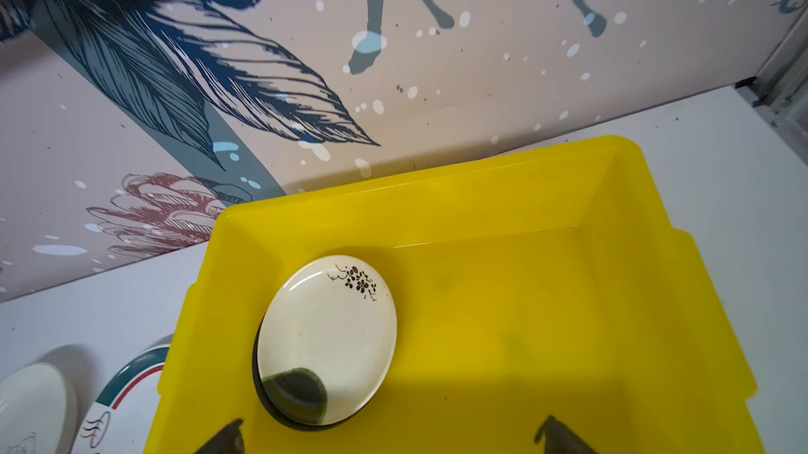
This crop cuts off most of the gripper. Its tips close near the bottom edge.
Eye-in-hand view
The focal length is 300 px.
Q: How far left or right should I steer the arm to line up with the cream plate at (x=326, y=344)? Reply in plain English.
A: The lateral move that lines the hand up with the cream plate at (x=326, y=344) is 65 mm left.
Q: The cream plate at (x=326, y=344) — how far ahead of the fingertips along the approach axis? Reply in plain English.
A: The axial distance from the jaws to the cream plate at (x=326, y=344) is 173 mm.
